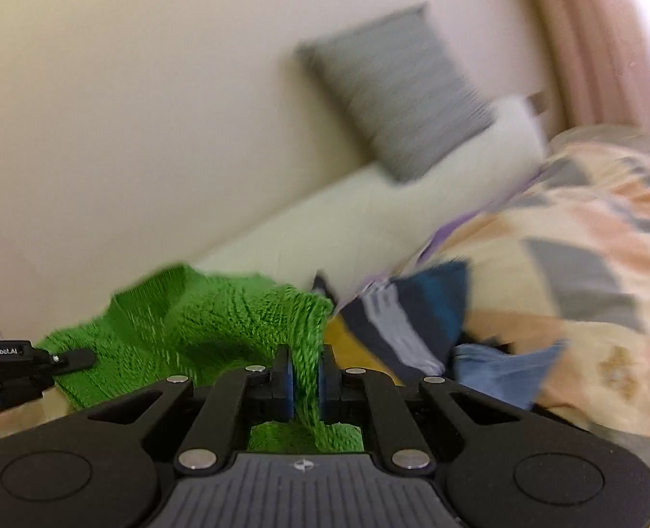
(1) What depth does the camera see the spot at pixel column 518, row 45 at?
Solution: Approx. 104.6 cm
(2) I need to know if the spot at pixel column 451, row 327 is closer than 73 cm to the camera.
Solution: Yes
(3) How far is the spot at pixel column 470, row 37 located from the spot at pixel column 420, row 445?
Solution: Approx. 128.2 cm
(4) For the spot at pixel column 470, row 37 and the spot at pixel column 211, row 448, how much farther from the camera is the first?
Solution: Approx. 89.9 cm
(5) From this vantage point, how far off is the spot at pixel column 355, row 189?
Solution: Approx. 77.9 cm
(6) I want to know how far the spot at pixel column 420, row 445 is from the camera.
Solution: Approx. 6.1 cm
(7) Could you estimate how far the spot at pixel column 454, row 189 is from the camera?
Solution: Approx. 79.9 cm
